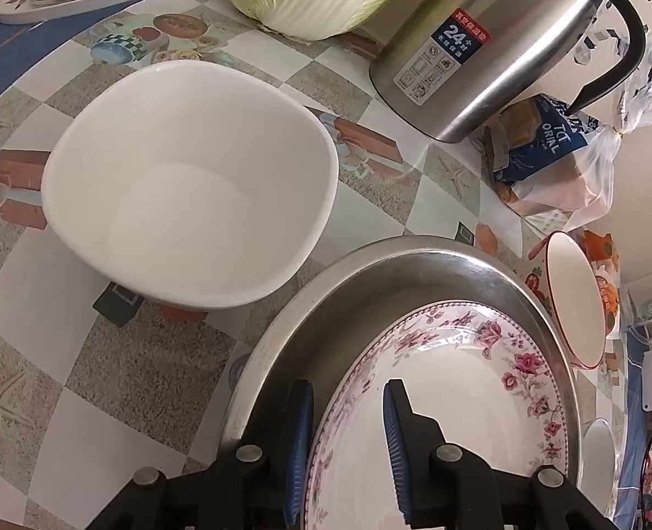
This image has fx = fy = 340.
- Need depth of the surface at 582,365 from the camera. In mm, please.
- approx. 183 mm
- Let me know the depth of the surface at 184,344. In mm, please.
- approx. 144 mm
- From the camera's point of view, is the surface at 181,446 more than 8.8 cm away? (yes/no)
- yes
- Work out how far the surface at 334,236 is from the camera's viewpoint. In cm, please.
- approx. 20.1 cm
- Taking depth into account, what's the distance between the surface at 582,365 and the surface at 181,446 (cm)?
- approx. 25.5 cm
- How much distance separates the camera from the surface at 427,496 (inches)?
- approx. 2.4 in
